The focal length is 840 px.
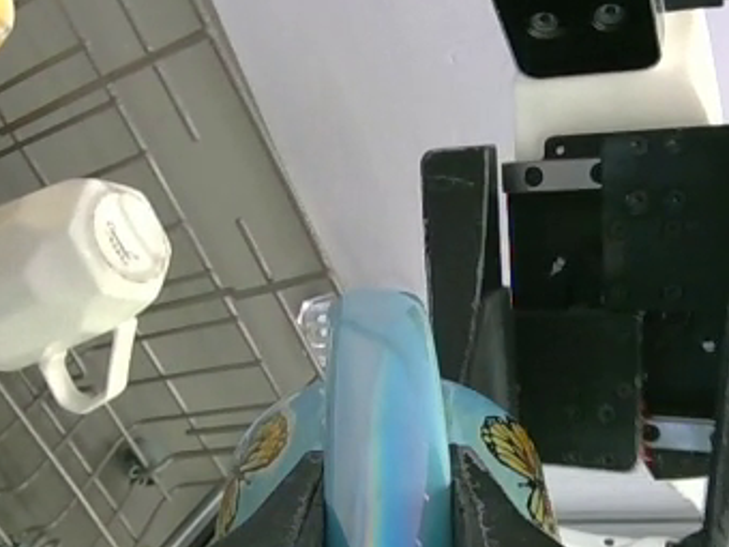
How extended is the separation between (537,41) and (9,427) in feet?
1.319

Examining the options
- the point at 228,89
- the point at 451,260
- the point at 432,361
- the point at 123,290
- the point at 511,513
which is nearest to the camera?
the point at 511,513

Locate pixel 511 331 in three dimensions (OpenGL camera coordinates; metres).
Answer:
(0.043, -0.017, -0.245)

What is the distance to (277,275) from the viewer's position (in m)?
0.756

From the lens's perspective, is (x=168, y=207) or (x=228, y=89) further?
(x=228, y=89)

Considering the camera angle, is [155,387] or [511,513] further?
[155,387]

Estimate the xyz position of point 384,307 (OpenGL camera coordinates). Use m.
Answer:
(0.004, -0.006, -0.144)

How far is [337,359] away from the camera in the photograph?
134mm

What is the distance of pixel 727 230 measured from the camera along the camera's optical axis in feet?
0.737

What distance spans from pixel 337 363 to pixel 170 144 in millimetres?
571

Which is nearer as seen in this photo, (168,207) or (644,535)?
(168,207)

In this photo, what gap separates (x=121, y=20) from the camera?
2.141ft

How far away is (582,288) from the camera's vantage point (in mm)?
254

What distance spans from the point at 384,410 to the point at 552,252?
147 millimetres

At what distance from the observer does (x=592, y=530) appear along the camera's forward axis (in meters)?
0.911

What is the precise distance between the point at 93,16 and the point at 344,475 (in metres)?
0.591

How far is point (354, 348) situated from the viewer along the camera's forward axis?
13.4 cm

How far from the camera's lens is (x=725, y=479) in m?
0.176

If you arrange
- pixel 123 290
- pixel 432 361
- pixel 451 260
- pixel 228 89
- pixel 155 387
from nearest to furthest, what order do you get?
pixel 432 361, pixel 451 260, pixel 123 290, pixel 155 387, pixel 228 89

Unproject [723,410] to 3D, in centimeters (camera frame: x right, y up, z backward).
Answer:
(8.2, -3.1, -18.6)

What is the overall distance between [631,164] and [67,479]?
0.389m

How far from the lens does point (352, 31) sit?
769mm

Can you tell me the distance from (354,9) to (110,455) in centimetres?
43.6
